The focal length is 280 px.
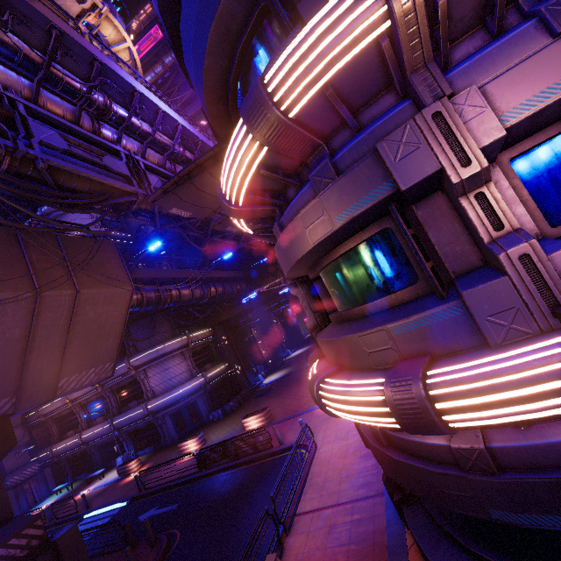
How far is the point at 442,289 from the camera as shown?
4.09m

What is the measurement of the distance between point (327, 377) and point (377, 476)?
658 centimetres

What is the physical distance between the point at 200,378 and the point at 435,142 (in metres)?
29.8

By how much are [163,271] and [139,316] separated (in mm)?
11751

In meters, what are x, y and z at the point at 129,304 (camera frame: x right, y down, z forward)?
(-7.74, 1.23, 14.35)

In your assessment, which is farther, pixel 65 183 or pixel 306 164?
pixel 65 183

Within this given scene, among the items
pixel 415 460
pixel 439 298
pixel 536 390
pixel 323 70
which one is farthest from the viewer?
pixel 415 460

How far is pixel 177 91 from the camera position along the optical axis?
42688 millimetres

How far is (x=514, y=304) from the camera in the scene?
3.29 meters

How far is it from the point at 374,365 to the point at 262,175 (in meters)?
3.90

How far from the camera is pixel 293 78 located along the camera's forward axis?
147 inches

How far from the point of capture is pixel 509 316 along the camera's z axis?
3324 mm

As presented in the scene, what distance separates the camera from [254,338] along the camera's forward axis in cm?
4241

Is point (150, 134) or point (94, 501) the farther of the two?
point (94, 501)

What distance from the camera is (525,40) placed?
3418 mm

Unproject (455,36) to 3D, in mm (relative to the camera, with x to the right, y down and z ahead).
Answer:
(2315, -3231, 3713)

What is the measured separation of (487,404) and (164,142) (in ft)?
58.0

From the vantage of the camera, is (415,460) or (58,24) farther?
(58,24)

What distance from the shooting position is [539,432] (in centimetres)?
359

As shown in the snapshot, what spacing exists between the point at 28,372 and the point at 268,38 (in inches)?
539

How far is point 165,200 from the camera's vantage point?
11.6 meters

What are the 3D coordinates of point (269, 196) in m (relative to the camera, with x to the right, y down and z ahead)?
(-0.23, -1.75, 5.86)

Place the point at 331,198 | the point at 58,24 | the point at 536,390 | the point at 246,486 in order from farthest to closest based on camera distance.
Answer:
1. the point at 246,486
2. the point at 58,24
3. the point at 331,198
4. the point at 536,390
